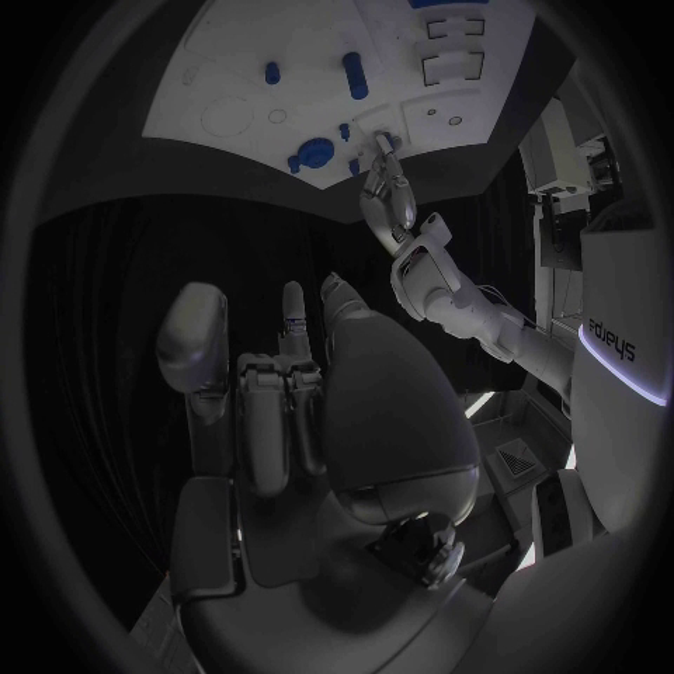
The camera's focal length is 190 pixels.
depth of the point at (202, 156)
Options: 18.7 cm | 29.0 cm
18.7 cm

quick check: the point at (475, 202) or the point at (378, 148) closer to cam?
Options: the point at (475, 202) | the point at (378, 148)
the point at (378, 148)

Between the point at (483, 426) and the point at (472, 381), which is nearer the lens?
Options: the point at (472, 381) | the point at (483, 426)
the point at (472, 381)

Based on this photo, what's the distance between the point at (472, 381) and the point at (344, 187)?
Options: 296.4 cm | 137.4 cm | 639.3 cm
137.4 cm

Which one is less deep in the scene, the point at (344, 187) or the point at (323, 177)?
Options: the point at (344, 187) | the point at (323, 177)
the point at (323, 177)

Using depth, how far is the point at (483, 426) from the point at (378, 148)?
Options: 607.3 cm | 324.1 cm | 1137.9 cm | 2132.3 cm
324.1 cm

